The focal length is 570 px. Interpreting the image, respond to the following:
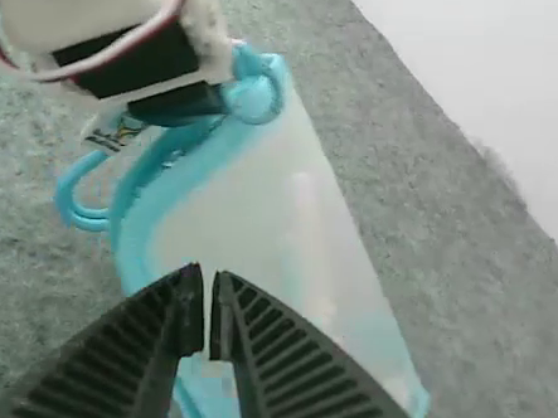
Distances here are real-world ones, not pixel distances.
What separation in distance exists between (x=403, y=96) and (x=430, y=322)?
0.203 meters

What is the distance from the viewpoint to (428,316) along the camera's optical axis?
374mm

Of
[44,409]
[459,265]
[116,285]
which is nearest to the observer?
[44,409]

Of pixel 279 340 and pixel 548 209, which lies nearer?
pixel 279 340

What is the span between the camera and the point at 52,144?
0.324 metres

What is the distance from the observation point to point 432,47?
52.5 cm

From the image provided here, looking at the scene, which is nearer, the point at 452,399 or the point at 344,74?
the point at 452,399

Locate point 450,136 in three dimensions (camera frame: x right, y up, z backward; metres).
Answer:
(0.141, 0.060, -0.483)

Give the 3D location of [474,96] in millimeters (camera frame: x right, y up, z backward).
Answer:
(169, 98, -506)

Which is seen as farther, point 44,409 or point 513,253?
point 513,253

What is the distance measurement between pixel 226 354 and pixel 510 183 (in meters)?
0.413

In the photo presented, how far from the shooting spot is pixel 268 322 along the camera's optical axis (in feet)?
0.376

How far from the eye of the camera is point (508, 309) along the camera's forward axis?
15.97 inches

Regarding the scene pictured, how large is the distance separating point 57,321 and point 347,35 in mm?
354

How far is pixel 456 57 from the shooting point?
1.674ft

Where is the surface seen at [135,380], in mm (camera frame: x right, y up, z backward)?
(-24, -28, -96)

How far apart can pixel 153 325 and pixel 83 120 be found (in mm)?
260

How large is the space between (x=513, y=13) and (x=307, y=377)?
1.473 ft

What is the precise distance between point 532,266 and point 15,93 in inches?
14.76

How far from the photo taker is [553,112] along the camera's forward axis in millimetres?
460

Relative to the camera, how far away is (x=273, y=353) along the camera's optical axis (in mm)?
103

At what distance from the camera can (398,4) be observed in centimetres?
54.0

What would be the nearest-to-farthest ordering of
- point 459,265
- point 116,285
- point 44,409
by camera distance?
point 44,409 < point 116,285 < point 459,265
